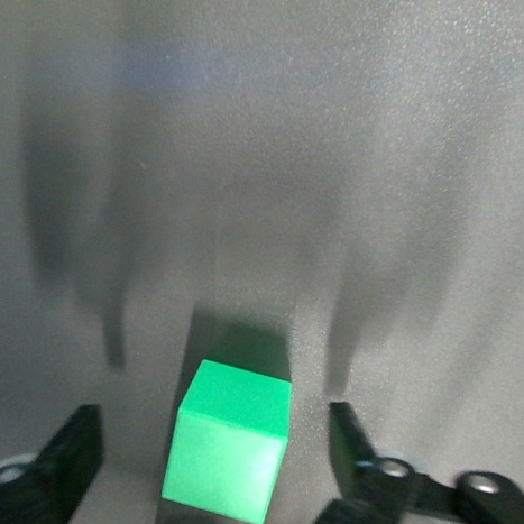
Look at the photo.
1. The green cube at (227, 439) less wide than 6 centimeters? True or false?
true
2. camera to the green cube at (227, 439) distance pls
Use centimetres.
12.8 centimeters
